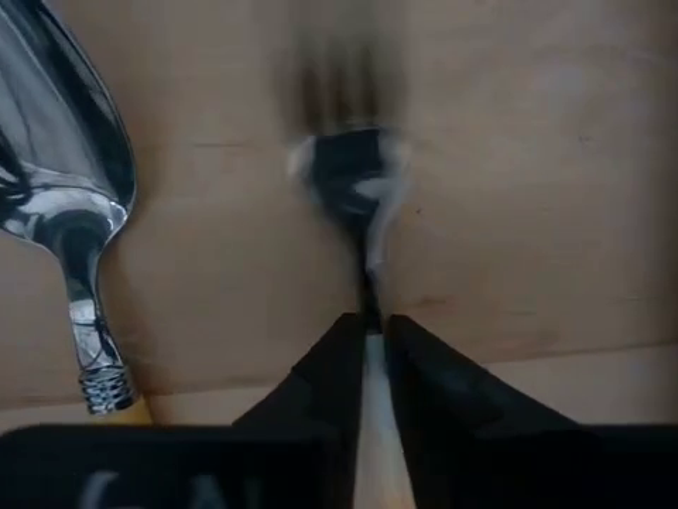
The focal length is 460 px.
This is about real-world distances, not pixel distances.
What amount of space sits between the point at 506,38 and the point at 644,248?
5.8 cm

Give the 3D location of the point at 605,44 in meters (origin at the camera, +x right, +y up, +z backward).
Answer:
(0.054, 0.043, -0.093)

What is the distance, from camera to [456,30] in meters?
0.092

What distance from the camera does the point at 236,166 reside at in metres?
0.099

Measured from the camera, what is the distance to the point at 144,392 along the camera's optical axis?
0.383 feet

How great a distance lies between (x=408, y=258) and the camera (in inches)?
4.20

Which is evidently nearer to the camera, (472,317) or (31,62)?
(31,62)

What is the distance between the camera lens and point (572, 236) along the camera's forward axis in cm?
10.6

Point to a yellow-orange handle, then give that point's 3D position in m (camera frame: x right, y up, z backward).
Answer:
(129, 413), at (-0.051, -0.039, -0.110)

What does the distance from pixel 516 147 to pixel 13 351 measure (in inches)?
5.08

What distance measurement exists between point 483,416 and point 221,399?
7.7 centimetres

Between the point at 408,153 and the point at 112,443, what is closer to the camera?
the point at 112,443

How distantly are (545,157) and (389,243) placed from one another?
3.9 centimetres

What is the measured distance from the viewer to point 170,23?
9.0 cm

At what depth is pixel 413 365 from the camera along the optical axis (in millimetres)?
80

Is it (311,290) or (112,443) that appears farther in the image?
(311,290)

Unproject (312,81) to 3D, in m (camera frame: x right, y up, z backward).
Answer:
(-0.005, 0.036, -0.094)

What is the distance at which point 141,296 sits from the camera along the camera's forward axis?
0.108 meters
